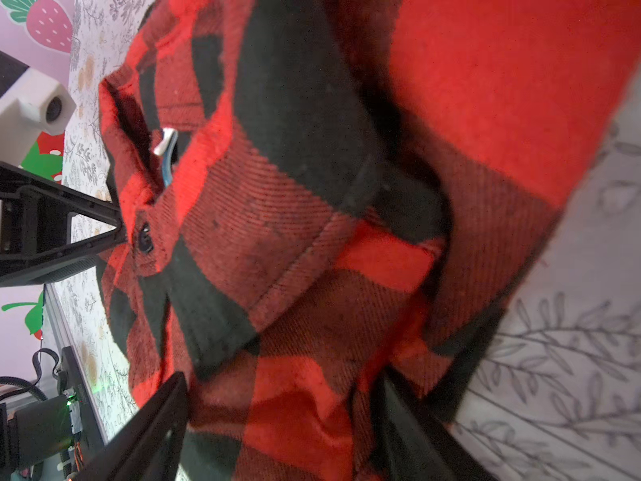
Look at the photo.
The TCP reaches the fabric at (320,94) after a tool-frame translation of zero inches to the right, three inches up and zero inches forward.
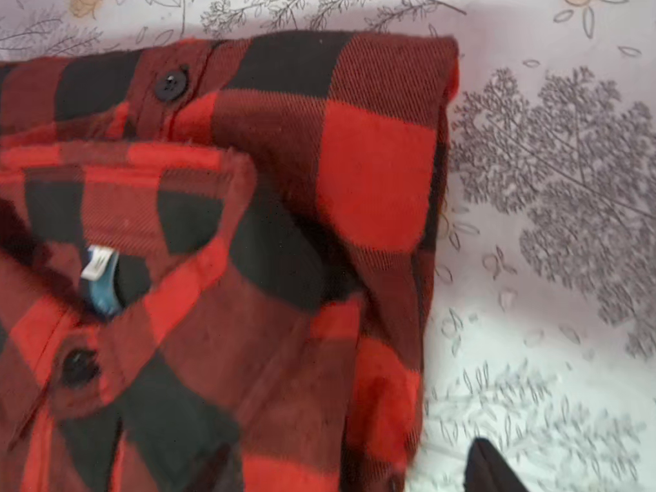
The TCP reaches the shirt at (248,160) after a tool-frame translation of one inch to the left, two inches up and two inches forward.
